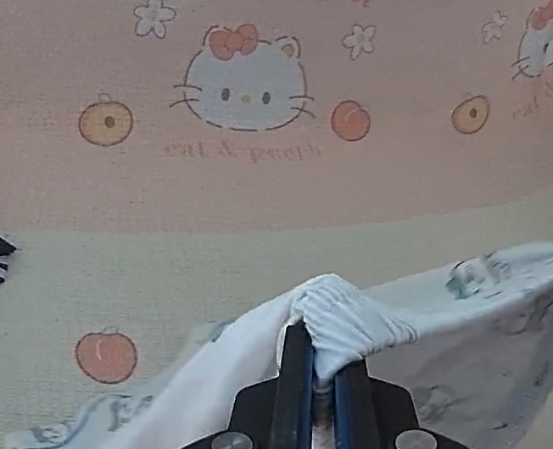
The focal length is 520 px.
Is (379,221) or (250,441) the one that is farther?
(379,221)

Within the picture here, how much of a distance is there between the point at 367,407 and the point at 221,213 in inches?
20.29

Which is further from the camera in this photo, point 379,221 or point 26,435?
point 379,221

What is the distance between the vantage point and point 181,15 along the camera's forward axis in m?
0.576

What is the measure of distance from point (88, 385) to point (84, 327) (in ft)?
0.195

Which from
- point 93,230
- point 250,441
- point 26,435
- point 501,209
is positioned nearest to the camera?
point 250,441

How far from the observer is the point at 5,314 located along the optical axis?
0.438 metres

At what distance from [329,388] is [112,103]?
570mm

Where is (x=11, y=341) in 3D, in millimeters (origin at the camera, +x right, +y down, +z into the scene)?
(-242, 107, 424)

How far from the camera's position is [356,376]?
0.101 meters

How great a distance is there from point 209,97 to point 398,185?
0.913 feet

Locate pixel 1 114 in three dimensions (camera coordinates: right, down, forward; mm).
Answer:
(-339, -130, 567)

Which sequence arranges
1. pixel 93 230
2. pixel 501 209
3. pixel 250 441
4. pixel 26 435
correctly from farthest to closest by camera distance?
pixel 501 209, pixel 93 230, pixel 26 435, pixel 250 441

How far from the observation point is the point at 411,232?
65.9cm

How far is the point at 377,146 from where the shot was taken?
71.0cm

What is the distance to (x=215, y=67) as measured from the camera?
0.616 meters

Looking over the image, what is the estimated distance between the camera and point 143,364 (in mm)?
451

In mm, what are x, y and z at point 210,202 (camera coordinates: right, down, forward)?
(-76, -26, 603)

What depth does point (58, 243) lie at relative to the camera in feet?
1.674

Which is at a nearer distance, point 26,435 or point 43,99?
point 26,435

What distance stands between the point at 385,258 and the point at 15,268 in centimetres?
41.5

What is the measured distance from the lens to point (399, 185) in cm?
70.2

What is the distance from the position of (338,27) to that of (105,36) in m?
0.290
